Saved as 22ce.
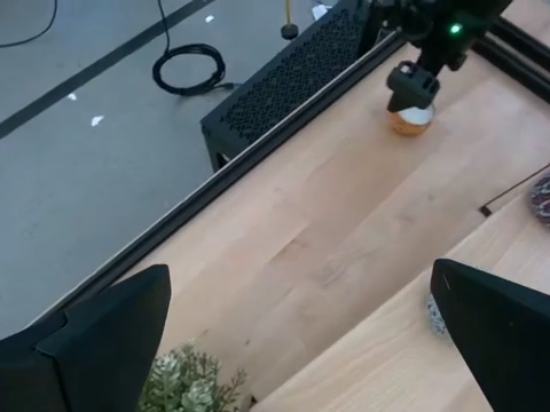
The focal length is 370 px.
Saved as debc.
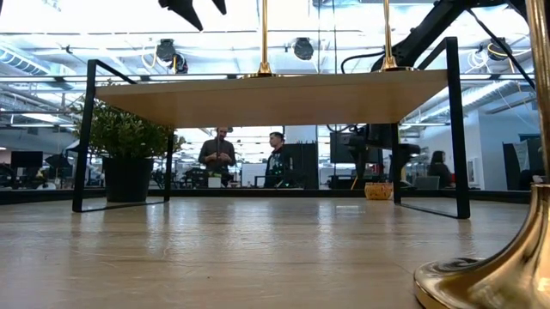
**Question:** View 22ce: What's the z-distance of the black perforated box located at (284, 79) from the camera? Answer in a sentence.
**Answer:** I'd estimate 93.9 cm.

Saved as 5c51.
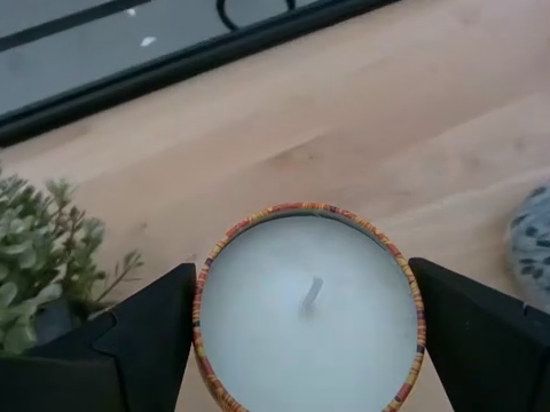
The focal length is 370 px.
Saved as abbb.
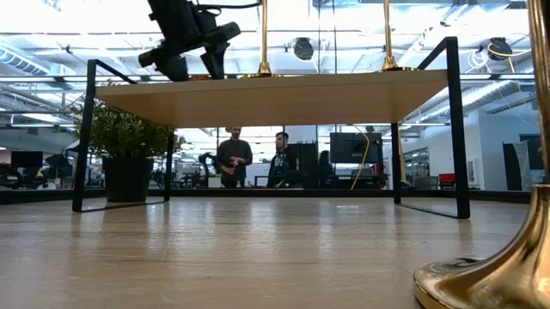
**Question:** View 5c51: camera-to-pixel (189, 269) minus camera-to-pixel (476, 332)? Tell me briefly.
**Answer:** Just about 2.3 cm.

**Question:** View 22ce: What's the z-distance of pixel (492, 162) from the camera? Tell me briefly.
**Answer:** Close to 55.3 cm.

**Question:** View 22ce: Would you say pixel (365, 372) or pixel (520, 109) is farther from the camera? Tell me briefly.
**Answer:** Pixel (520, 109).

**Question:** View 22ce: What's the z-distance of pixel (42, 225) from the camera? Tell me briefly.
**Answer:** Roughly 136.7 cm from the viewpoint.

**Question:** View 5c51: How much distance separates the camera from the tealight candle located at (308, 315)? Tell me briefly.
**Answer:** Maybe 9.5 cm.

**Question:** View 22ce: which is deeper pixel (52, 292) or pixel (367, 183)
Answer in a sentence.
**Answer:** That would be pixel (52, 292).

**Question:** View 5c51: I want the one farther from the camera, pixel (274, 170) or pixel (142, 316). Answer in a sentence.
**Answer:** That would be pixel (274, 170).

